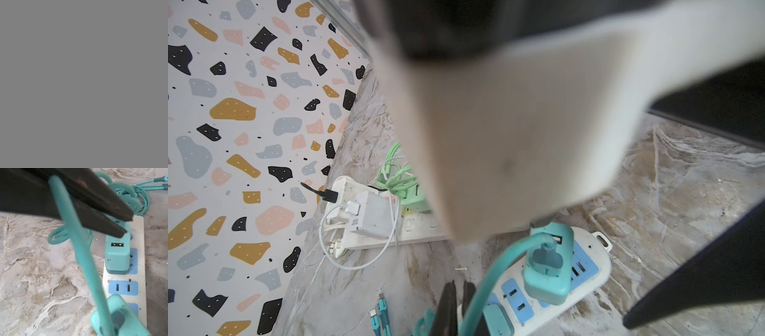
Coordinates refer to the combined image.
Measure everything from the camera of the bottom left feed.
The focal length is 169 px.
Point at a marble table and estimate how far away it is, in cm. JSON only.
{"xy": [16, 269], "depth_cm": 26.6}
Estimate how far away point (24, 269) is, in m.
0.26
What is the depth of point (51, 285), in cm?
24.3
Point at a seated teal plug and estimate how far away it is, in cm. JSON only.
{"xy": [117, 256], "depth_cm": 17.0}
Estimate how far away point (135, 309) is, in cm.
18.2
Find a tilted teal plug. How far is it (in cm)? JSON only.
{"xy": [133, 334], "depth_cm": 10.3}
